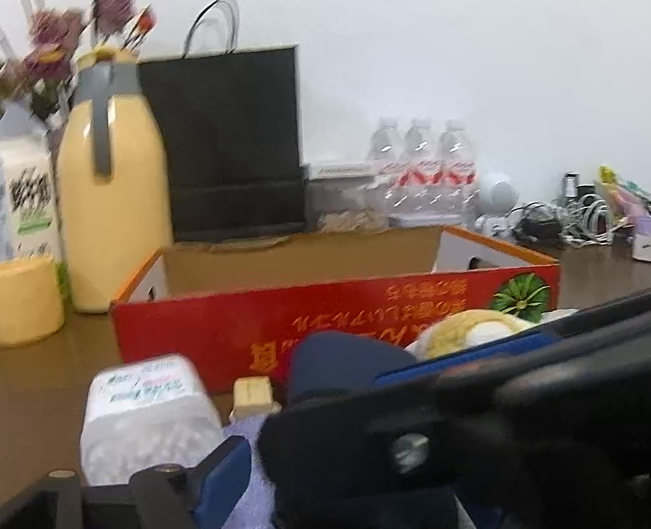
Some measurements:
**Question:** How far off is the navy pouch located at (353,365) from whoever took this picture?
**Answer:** Its depth is about 9.0 in.

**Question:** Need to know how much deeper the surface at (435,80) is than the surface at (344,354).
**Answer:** Around 23.1 in, I think.

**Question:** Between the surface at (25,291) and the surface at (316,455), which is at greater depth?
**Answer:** The surface at (25,291) is more distant.

